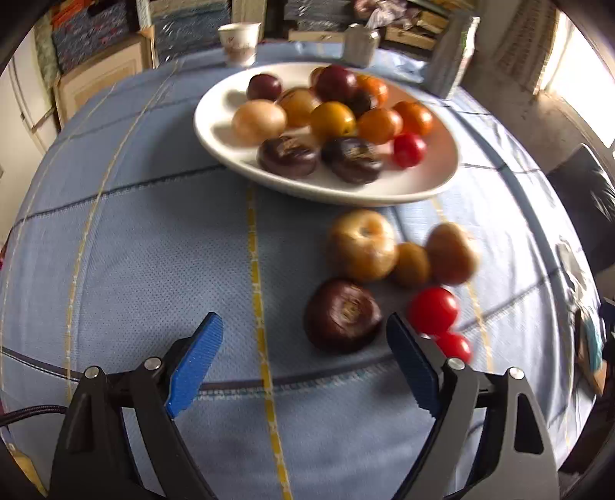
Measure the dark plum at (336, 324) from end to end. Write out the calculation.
True span ~ 4.0 cm
Edges: (318, 348), (364, 289)
Apparent span = sqrt((364 - 318)**2 + (348 - 289)**2) = 75 px
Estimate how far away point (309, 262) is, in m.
0.148
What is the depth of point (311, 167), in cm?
15.3
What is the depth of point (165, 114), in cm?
22.5
